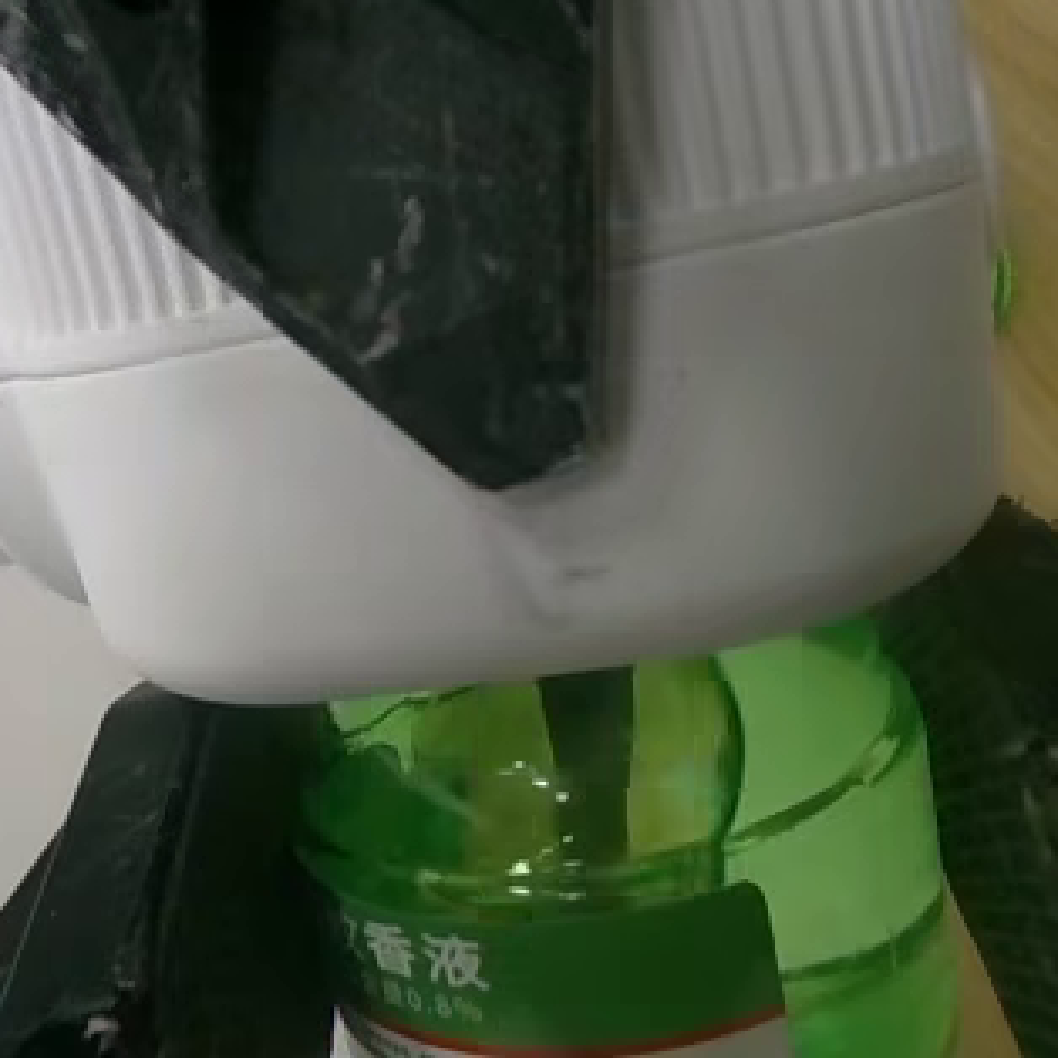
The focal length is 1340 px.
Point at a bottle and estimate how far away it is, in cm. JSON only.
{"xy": [638, 938], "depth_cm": 7.0}
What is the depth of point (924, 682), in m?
0.080
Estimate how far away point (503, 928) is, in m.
0.071
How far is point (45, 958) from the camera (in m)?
0.063
